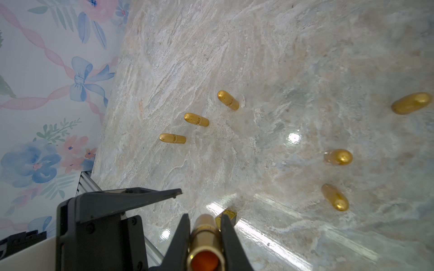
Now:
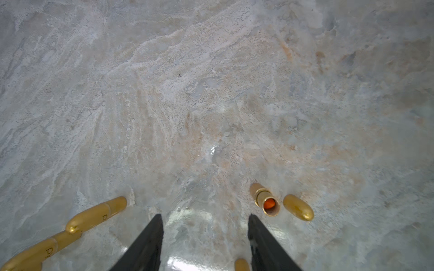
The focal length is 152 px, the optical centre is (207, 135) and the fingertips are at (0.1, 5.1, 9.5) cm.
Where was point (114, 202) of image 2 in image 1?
[230, 105]
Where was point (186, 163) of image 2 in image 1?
[289, 76]
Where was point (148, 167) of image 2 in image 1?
[257, 81]
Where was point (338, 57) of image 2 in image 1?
out of view
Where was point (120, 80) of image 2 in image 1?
[241, 21]
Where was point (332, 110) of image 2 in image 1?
out of view
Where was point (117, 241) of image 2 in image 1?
[230, 129]
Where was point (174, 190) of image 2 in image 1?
[276, 97]
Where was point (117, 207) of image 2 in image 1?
[232, 108]
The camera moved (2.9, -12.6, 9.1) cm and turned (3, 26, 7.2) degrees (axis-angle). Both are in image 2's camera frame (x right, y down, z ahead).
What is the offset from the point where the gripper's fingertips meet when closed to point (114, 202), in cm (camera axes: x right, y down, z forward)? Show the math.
In image 1: (230, 105)
Lens distortion: small
With the camera's turn undone = (230, 105) rotated by (-3, -26, -7.2) degrees = (156, 114)
Disparity in y = 114 - 202 = -88 px
Pixels from centre = 114 - 135 = -21 px
Depth = (focal length · move down - pixels from centre · move ahead) / disparity = (152 · (-12.6) - (-21) · 9.1) / (-88) = (-1915.2 - (-191.1)) / (-88) = -1724.1 / (-88) = 19.6 cm
Right of the camera ≈ -12.0 cm
Down from the camera ≈ 8.1 cm
Offset = (right, down, depth) - fingertips = (-12.0, 8.1, 19.6) - (0.1, 5.1, 9.5) = (-12.1, 3.0, 10.1) cm
Between the fingers? no
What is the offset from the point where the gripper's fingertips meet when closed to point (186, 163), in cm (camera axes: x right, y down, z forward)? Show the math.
In image 1: (289, 76)
Lens distortion: small, but non-square pixels can throw off triangulation
Depth by eye ≈ 21.0 cm
Right of the camera ≈ -3.0 cm
Down from the camera ≈ 3.5 cm
Offset = (right, down, depth) - fingertips = (-3.0, 3.5, 21.0) - (0.1, 5.1, 9.5) = (-3.1, -1.6, 11.5) cm
Between the fingers? no
